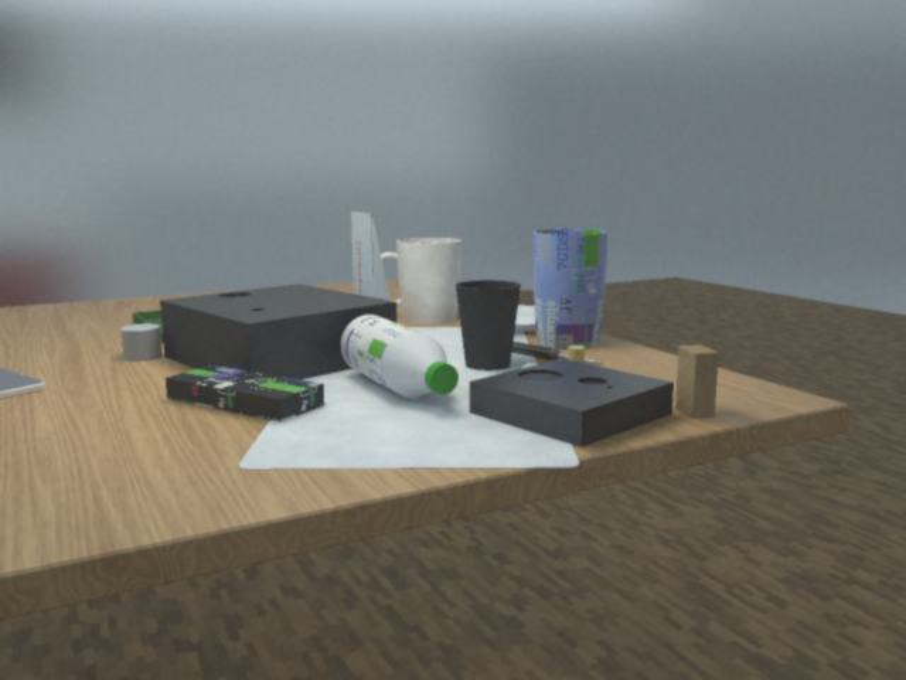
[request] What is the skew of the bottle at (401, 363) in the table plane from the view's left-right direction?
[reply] ~61°
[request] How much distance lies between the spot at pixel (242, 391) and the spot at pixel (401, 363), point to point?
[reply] ~15cm
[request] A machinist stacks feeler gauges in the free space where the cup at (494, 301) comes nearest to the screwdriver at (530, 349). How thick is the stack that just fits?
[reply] ~4cm
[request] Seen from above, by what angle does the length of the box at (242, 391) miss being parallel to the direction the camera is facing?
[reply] ~59°
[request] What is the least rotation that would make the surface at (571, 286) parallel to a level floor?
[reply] ~88°
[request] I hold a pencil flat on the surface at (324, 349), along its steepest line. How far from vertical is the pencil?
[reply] ~0°
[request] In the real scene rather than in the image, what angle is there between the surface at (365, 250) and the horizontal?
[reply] ~90°
